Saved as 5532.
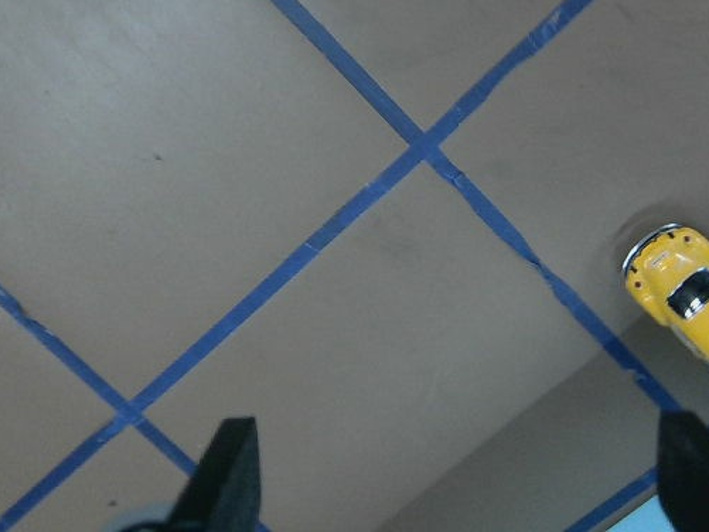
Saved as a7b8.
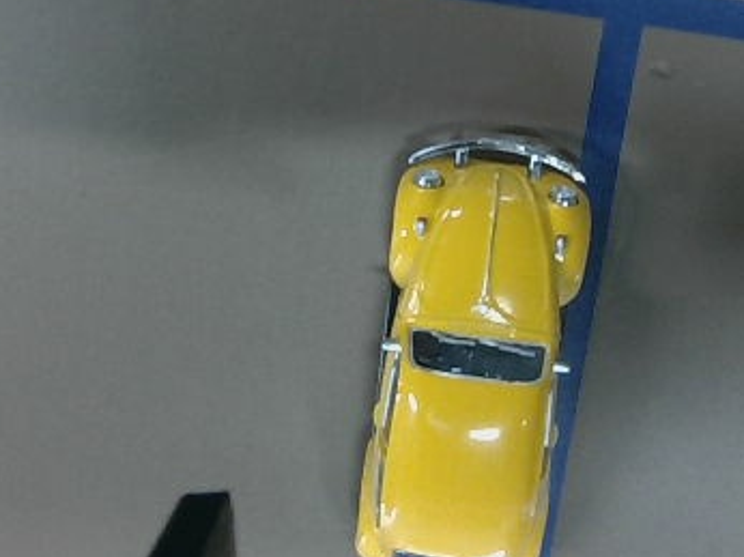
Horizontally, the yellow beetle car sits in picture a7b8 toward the right.
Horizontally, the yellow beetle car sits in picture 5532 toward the right.
